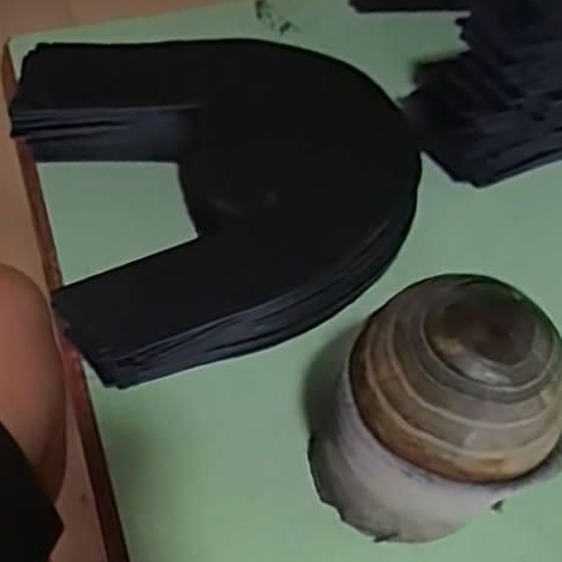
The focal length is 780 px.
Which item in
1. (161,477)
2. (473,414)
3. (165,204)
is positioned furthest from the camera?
(165,204)

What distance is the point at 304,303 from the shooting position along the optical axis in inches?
18.95

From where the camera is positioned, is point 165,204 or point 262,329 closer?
point 262,329

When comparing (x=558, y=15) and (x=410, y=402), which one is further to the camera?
(x=558, y=15)

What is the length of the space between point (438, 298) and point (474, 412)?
54 millimetres

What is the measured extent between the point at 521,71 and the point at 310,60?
0.426ft

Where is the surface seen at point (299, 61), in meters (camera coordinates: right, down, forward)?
(0.010, -0.141, 0.534)

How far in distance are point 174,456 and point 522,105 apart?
1.033ft

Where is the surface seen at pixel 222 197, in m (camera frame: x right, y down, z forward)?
(-0.039, -0.053, 0.518)

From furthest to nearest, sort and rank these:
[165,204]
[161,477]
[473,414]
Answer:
[165,204], [161,477], [473,414]

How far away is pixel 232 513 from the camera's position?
45.1 centimetres

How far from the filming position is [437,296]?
36.3cm

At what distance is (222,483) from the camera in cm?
46.0

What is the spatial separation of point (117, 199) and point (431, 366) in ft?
1.071

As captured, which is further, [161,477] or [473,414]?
[161,477]

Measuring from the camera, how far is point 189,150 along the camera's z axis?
21.33 inches

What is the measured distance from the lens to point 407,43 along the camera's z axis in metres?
0.674

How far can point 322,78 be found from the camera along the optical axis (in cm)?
53.2

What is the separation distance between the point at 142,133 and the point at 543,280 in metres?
0.299

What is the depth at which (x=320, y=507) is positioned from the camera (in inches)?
18.00

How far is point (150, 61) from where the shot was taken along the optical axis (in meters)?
0.531

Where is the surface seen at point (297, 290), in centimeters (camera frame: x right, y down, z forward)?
(0.8, 0.6, 46.4)

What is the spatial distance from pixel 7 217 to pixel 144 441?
133.1cm
